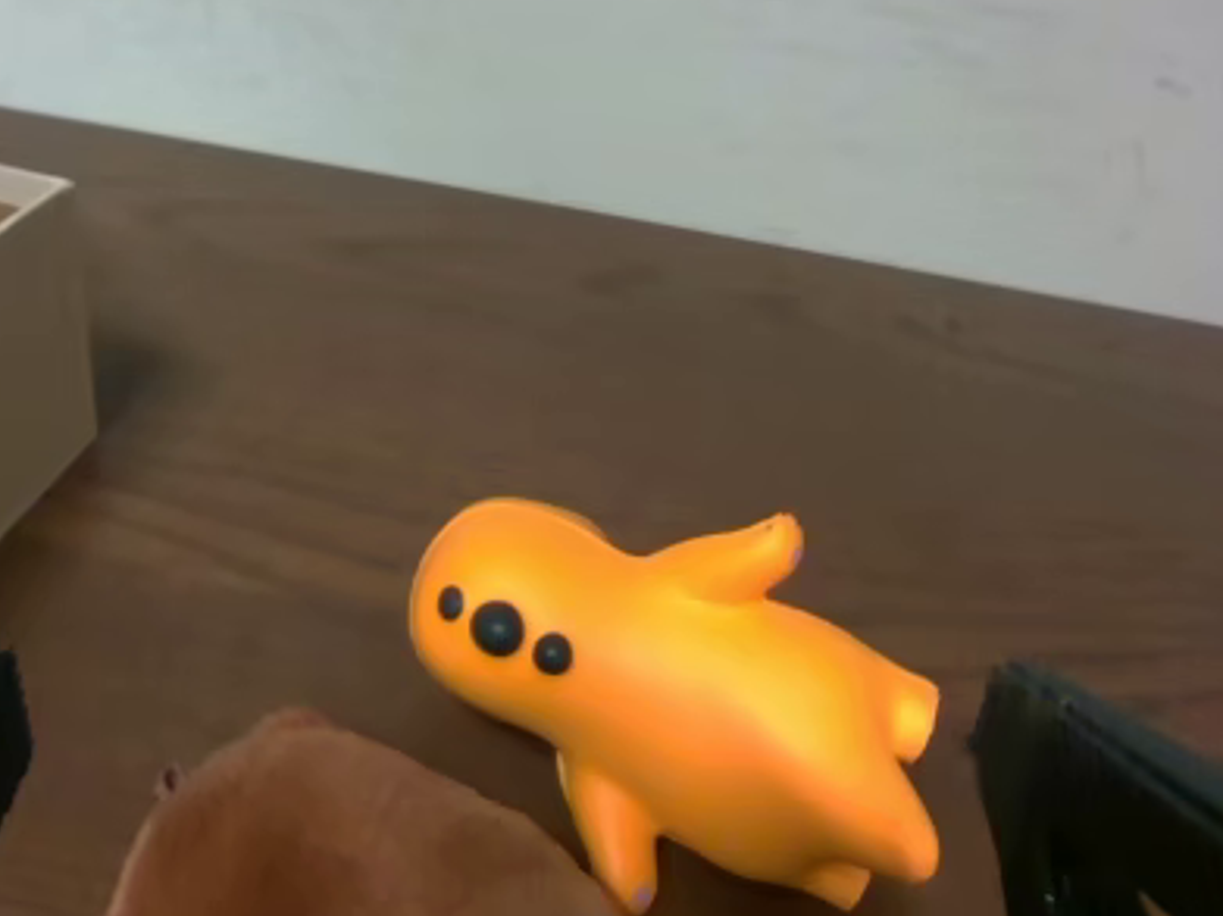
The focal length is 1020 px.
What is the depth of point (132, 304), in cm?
46.4
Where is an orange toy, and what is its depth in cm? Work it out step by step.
Location: (727, 717)
Endpoints: (480, 708), (933, 708)
Apparent size = 933 - 480 = 453 px
Physical size ≈ 11.5 cm
Depth = focal length · physical size / apparent size = 1020 · 11.5 / 453 = 25.9 cm
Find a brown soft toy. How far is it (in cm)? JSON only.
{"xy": [308, 833], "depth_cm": 19.3}
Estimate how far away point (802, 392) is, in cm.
47.5
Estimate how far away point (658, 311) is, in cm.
52.5
